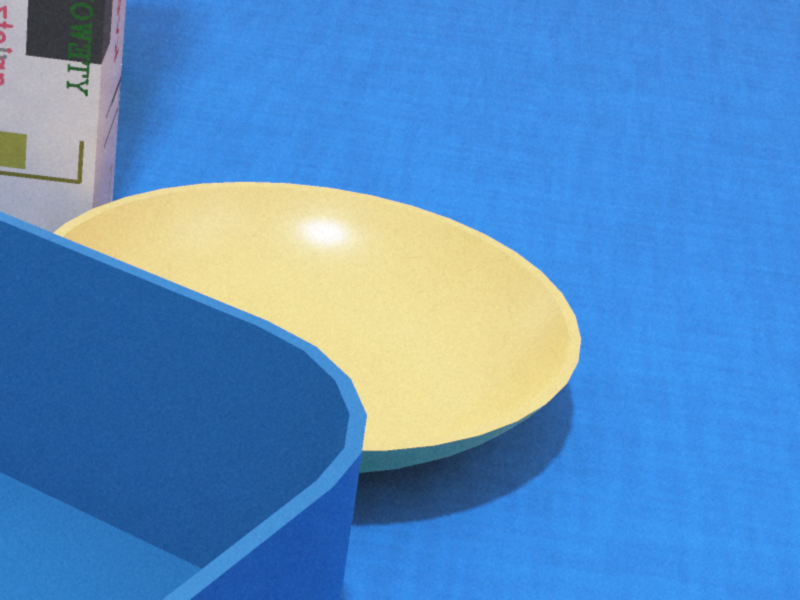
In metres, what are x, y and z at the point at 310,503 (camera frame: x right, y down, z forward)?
(-0.016, 0.035, 0.332)

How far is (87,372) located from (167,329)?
27 millimetres

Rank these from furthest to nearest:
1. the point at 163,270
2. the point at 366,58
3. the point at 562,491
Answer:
the point at 366,58
the point at 163,270
the point at 562,491

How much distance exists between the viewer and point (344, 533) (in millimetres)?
354

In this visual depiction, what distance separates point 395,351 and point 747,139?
237mm

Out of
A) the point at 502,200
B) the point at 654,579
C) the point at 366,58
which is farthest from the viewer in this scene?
the point at 366,58

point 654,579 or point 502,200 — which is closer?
point 654,579

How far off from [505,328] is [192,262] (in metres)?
0.09

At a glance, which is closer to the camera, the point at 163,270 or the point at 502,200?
the point at 163,270

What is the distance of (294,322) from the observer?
52.2cm

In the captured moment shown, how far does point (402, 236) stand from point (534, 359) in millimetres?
68

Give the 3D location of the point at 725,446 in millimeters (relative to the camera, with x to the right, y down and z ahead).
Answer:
(85, 38, 501)

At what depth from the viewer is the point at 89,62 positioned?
1.640ft

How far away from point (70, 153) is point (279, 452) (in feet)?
0.50

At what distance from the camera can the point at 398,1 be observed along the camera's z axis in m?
0.79

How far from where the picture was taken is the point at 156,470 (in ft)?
1.36

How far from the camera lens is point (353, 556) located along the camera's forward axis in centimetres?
43.5

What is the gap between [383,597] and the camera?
42.3 cm

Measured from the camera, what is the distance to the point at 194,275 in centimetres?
52.7

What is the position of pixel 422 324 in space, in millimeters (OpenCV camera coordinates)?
(6, 7, 524)

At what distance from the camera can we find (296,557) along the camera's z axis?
33.4 centimetres
